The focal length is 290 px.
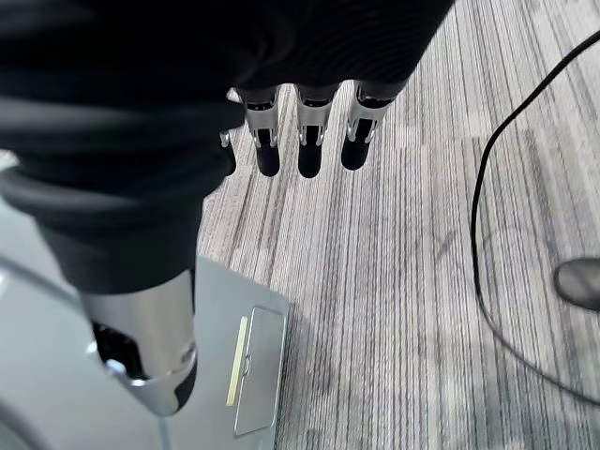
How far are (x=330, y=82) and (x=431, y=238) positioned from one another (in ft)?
1.571

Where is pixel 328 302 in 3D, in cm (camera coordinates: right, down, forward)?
(7.4, 10.9, 51.0)

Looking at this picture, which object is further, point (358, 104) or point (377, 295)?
point (377, 295)

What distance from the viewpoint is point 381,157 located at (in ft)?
1.969

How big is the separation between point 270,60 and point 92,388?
225mm

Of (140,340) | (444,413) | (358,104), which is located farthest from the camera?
(444,413)

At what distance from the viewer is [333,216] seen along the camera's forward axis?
1.908 ft

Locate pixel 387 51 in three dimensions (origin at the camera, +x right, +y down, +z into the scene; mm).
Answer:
(22, -40, 64)

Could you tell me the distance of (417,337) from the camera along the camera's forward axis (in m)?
0.440

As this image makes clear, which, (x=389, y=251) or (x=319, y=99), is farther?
(x=389, y=251)

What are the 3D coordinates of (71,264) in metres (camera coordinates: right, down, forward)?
(-0.035, 0.004, 0.049)

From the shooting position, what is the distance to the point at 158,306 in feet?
0.192

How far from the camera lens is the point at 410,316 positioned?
1.491 ft

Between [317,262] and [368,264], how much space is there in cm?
9.3

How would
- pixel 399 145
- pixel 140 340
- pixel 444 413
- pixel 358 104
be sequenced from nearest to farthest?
1. pixel 140 340
2. pixel 358 104
3. pixel 444 413
4. pixel 399 145

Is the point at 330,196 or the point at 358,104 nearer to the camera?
the point at 358,104

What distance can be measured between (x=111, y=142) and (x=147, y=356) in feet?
0.149

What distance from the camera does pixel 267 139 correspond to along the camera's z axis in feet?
0.542

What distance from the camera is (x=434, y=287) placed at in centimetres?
46.0

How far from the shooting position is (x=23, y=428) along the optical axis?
161mm

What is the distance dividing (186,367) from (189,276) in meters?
0.035

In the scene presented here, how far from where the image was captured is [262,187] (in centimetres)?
68.0

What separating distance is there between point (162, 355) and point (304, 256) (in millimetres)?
504
